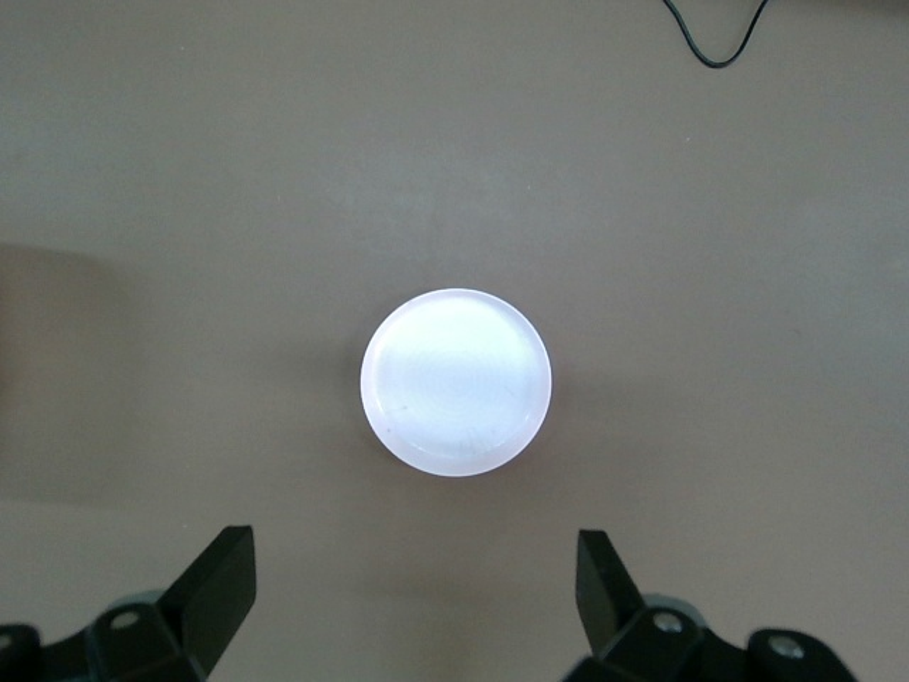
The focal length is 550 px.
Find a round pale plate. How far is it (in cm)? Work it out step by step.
Location: (456, 377)
Endpoints: (361, 382), (550, 382)
Size in the image = 550 - 361 = 189 px
Actual size: about 18.5 cm
Distance = focal length * actual size / size in the image = 550 * 18.5 / 189 = 53.8 cm
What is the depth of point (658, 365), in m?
0.552
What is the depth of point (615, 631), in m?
0.114
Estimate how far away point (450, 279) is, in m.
0.540
